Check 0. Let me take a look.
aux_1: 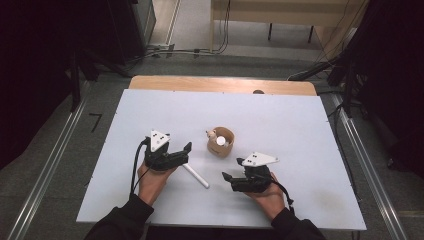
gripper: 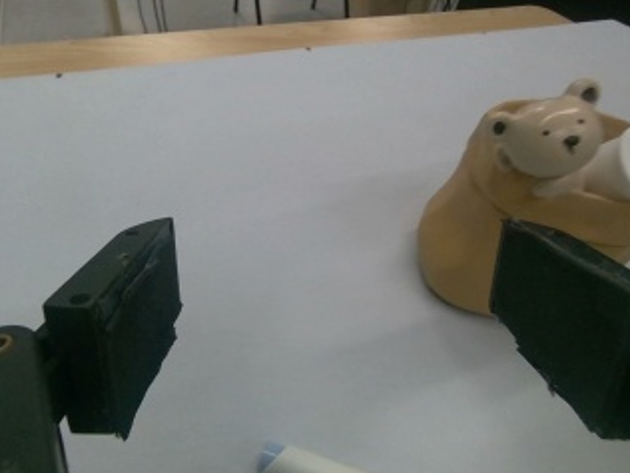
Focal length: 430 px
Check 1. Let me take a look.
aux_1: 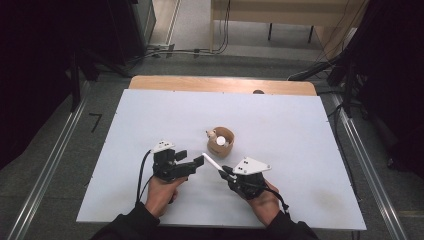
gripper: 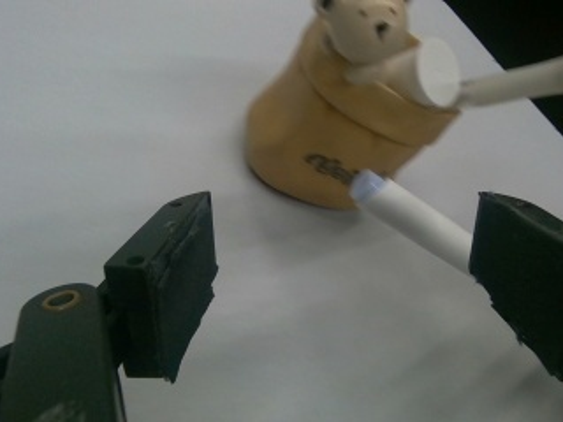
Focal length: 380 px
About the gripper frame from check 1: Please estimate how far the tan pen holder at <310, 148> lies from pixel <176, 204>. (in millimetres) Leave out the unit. 90
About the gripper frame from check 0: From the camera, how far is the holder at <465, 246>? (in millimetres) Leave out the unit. 186
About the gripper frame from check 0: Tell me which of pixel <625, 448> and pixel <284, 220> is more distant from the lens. pixel <284, 220>
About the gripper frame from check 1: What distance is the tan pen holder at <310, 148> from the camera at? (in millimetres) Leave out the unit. 169
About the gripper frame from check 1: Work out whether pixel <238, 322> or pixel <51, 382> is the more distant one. pixel <238, 322>
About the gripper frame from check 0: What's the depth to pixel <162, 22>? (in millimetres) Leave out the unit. 1343
